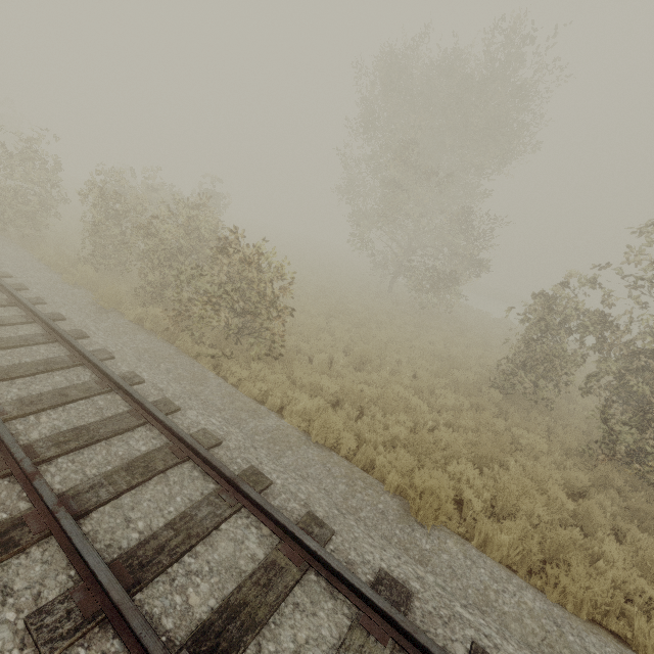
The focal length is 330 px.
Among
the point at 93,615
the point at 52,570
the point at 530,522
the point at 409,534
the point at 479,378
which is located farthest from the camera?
the point at 479,378

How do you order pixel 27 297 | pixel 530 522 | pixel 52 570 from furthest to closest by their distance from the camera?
pixel 27 297 → pixel 530 522 → pixel 52 570

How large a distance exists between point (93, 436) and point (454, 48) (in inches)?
879

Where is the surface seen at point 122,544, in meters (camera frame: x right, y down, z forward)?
(-2.07, 2.20, 3.31)

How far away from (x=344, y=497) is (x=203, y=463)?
208 cm

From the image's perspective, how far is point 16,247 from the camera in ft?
38.3

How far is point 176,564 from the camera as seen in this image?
326 cm

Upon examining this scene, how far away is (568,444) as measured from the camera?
8.41 m

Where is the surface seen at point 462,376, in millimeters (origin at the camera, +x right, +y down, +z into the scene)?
(4532, 1659, 10945)

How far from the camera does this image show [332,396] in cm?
816

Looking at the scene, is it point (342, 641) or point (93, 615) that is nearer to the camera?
point (93, 615)

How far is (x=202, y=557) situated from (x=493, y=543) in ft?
13.5

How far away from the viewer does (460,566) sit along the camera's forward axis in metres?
4.23

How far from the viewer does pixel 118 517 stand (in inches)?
140

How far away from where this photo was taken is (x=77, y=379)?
551cm

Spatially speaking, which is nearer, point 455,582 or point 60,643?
point 60,643

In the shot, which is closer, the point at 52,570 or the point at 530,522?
the point at 52,570

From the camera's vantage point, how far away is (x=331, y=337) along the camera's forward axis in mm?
11547

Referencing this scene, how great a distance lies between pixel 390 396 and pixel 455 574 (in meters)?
4.24

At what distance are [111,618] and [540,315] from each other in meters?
11.6

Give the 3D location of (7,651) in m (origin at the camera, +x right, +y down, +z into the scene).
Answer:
(-2.37, 2.41, 2.43)

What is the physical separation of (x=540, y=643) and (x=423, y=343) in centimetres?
1117

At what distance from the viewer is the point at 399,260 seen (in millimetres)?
19797
